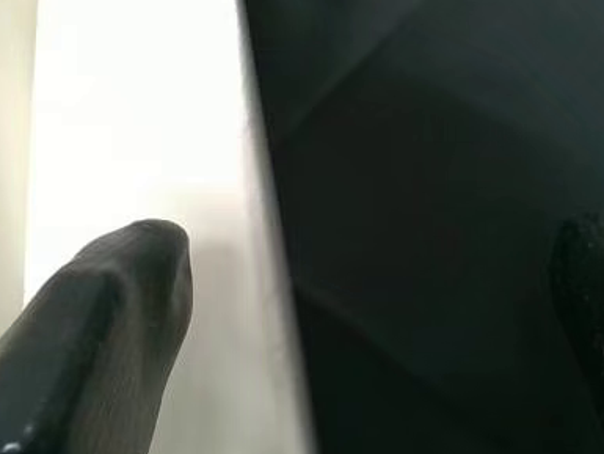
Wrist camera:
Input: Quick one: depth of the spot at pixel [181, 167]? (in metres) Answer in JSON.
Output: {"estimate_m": 0.134}
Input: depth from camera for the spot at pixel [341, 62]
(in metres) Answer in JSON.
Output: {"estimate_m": 0.157}
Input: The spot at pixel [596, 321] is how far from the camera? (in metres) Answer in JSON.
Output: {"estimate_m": 0.086}
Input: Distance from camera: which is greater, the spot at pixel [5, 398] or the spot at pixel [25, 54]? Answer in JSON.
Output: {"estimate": "spot at pixel [25, 54]"}
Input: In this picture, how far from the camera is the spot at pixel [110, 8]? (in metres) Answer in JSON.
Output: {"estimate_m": 0.164}
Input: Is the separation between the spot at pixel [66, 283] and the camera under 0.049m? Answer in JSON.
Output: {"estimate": false}
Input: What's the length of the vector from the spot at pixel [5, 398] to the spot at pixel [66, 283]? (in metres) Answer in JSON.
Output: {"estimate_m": 0.016}
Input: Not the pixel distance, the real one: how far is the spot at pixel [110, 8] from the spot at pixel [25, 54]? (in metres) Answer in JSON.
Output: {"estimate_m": 0.024}
